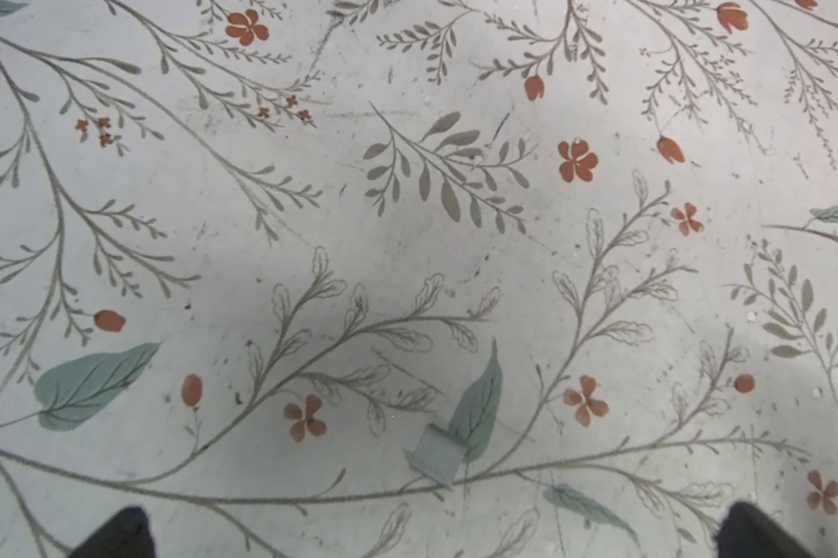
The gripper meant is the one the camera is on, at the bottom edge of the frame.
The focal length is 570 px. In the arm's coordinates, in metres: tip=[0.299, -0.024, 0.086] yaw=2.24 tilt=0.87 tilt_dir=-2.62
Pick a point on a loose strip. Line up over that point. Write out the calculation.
Loose strip: at (438, 455)
Spot straight below the gripper: (384, 511)
Gap right in the picture ≈ 0.016 m
Gap up in the picture ≈ 0.014 m
Picture right, in the arm's axes = (cos(yaw), sin(yaw)) = (cos(2.24), sin(2.24)) = (-0.620, 0.784)
Picture up, in the arm's axes = (-sin(yaw), cos(yaw)) = (-0.784, -0.620)
Move = gap right × picture right + gap up × picture up = 0.016 × (-0.620, 0.784) + 0.014 × (-0.784, -0.620) = (-0.021, 0.004) m
New position = tip + move = (0.299, -0.024) + (-0.021, 0.004) = (0.278, -0.020) m
Distance to move = √((-0.021)² + 0.004²) = 0.021 m
Lined up already (within 0.02 m)? 0.021 ≥ 0.02, so no
